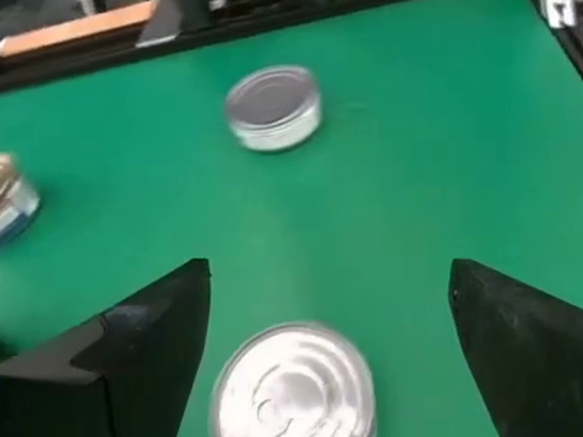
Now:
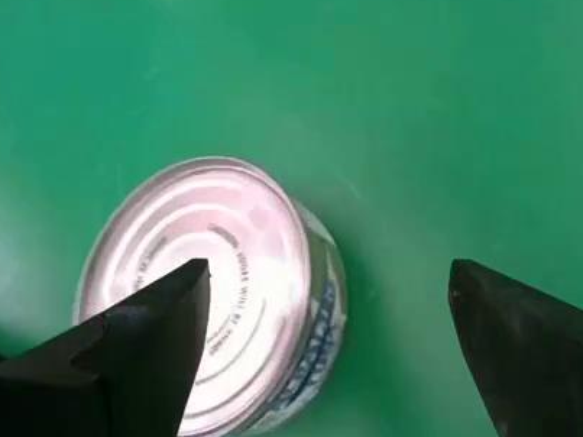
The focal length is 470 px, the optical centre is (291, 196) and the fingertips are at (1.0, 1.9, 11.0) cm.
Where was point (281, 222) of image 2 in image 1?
[355, 377]
